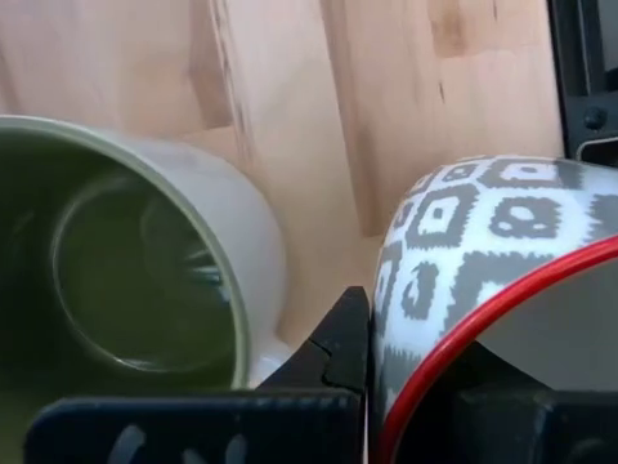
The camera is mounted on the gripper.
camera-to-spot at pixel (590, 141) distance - 15 cm
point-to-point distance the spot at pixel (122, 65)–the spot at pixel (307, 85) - 7 cm
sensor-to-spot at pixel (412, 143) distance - 17 cm
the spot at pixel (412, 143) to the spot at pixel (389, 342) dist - 12 cm
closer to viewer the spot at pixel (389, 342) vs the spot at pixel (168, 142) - the spot at pixel (389, 342)
